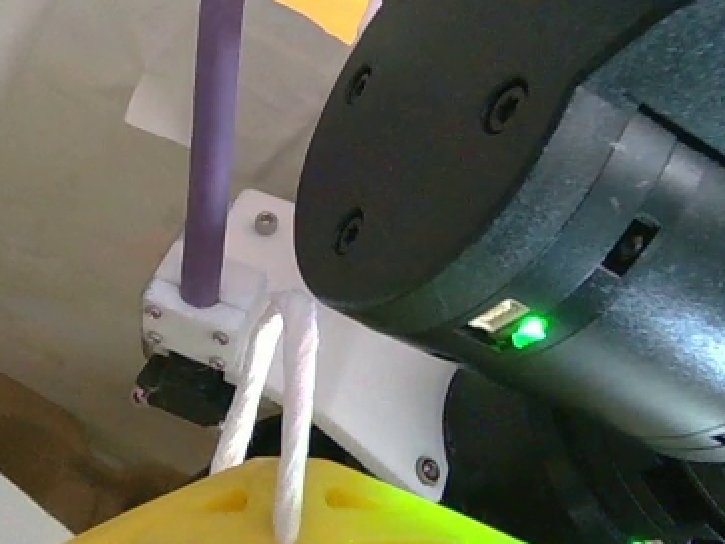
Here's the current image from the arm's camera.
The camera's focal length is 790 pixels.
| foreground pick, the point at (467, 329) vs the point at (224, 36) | the point at (467, 329) |
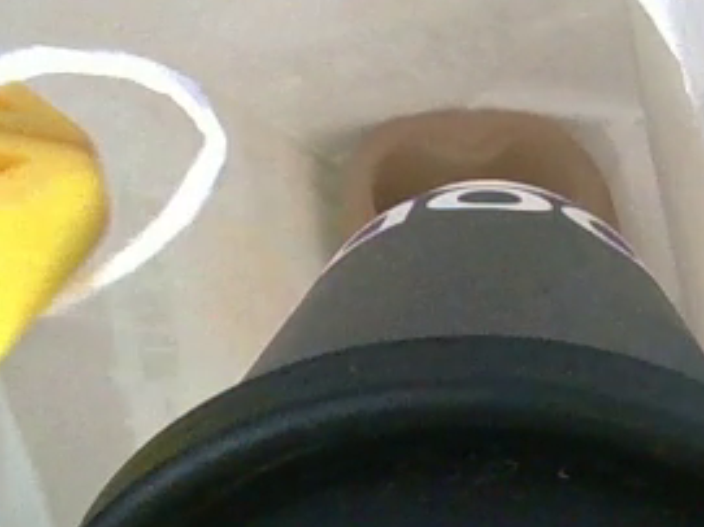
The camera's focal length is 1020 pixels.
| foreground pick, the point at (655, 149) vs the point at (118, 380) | the point at (118, 380) |
